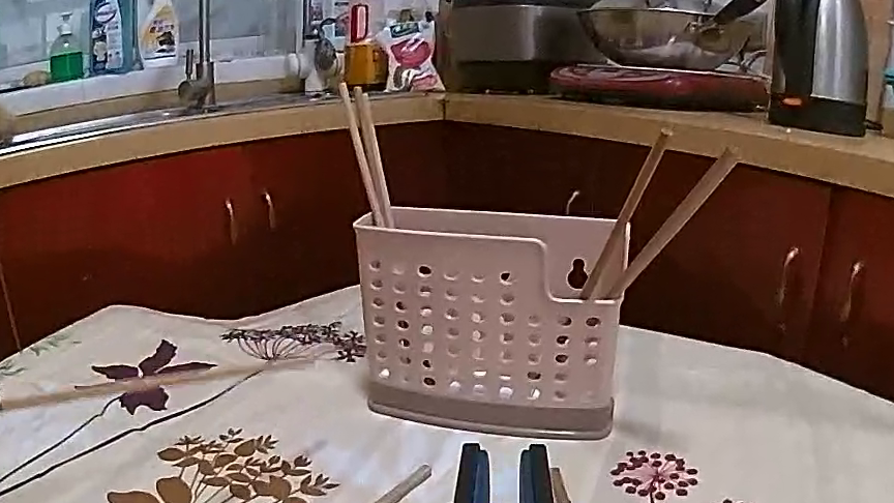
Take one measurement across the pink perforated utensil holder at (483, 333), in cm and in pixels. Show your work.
Real size ≈ 18.0 cm
Edge pixels: (363, 315), (617, 330)
Size in pixels = √((617 − 363)² + (330 − 315)²) = 254 px
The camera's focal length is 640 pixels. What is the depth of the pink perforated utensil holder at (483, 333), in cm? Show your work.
Distance from the camera = focal length × real size / size in pixels = 640 × 18.0 / 254 = 45.4 cm
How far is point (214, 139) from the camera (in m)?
0.85
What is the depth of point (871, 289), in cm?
62.2
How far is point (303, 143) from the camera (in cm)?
96.5
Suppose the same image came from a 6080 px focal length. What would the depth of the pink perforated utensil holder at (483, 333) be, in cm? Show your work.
Distance from the camera = focal length × real size / size in pixels = 6080 × 18.0 / 254 = 430.9 cm
